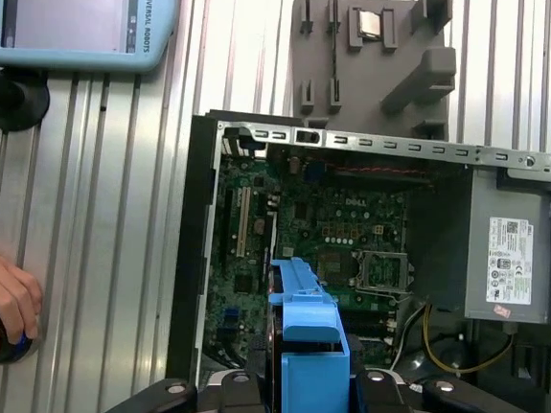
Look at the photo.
### In this picture, how far from the camera is the pendant screen at x=78, y=14? No need to be exact.
0.47 meters

### The grey power supply at x=503, y=250 is how far from the camera? No need to be exact.
0.35 meters

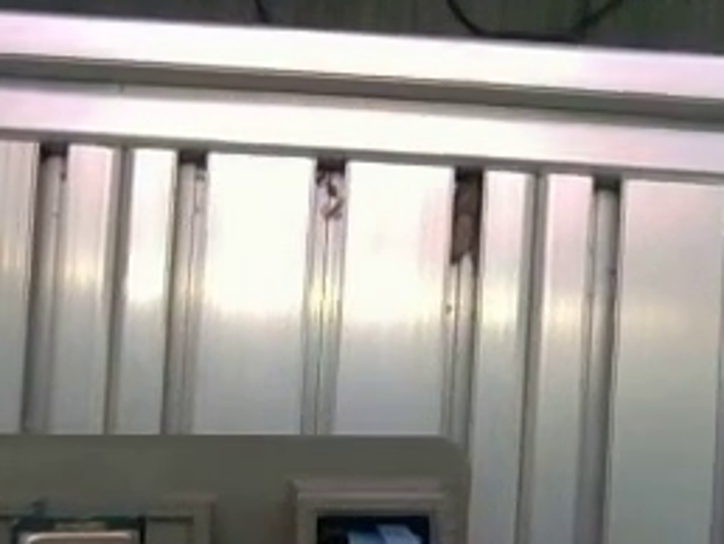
### In this picture, how far from the camera is the spot at pixel x=458, y=307? No need to be exact.
0.33 meters

### The spot at pixel x=688, y=486 is how far from the camera? No need to be exact.
0.32 meters

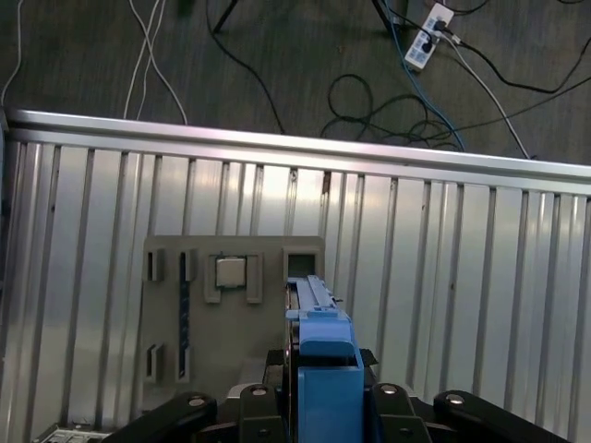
### In this picture, how far from the camera is the disk at x=323, y=354? No need to be exact.
0.12 meters

### The spot at pixel x=310, y=33 is how far from the camera? No need to be exact.
1.29 meters

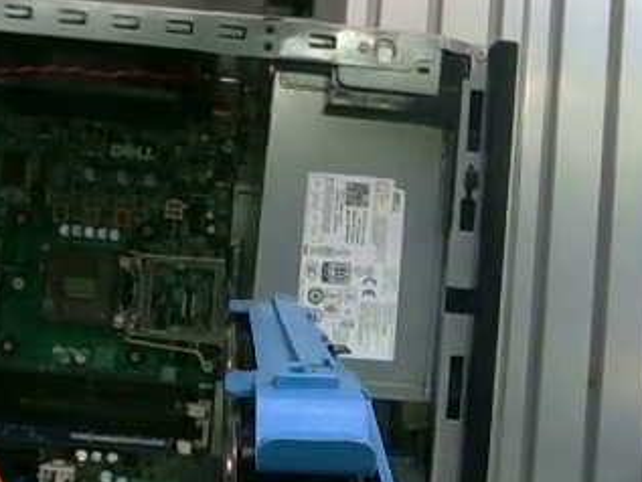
### In this picture, how far from the camera is the spot at pixel x=402, y=9? No need to be exact.
0.51 meters

### The spot at pixel x=434, y=31 is how far from the camera? No need to be exact.
0.52 meters

